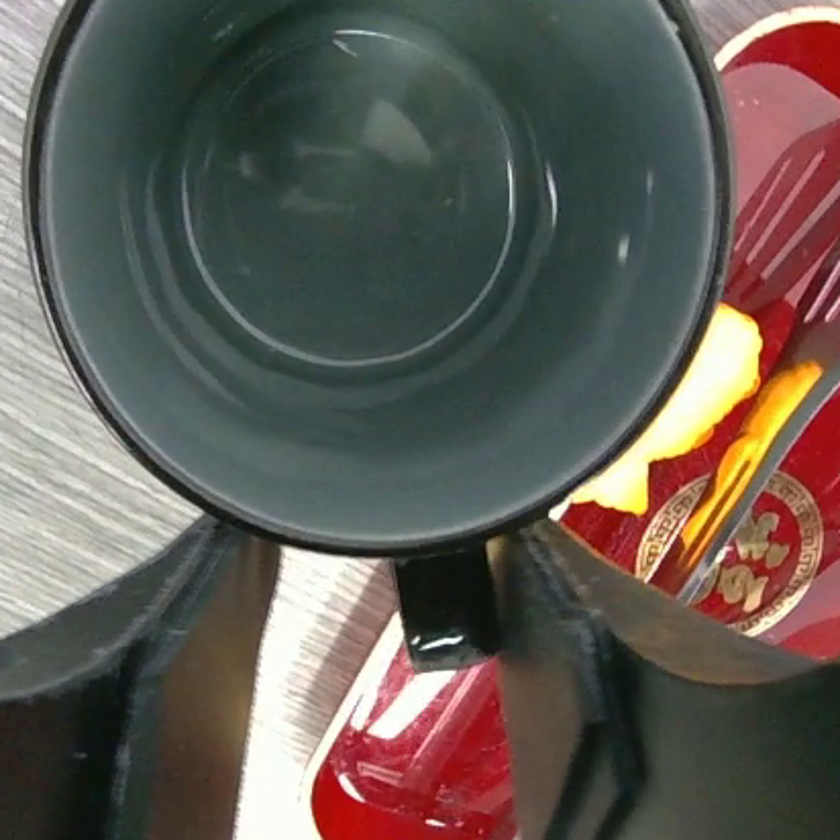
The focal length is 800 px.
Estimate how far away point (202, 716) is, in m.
0.094
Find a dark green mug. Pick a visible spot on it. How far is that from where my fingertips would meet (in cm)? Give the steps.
Where the fingertips would meet: pixel (381, 514), depth ≈ 14.9 cm
Dark green mug: pixel (382, 186), depth ≈ 12.6 cm
Ahead = object depth − fingertip depth = 12.6 − 14.9 = -2.3 cm
Right of the fingertips ≈ 0.1 cm
Down from the fingertips ≈ -5.5 cm
Total distance = √(ahead² + right² + down²) = √((-2.3)² + 0.1² + (-5.5)²) = 6.0 cm
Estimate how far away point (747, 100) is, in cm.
18.6
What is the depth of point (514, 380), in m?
0.122
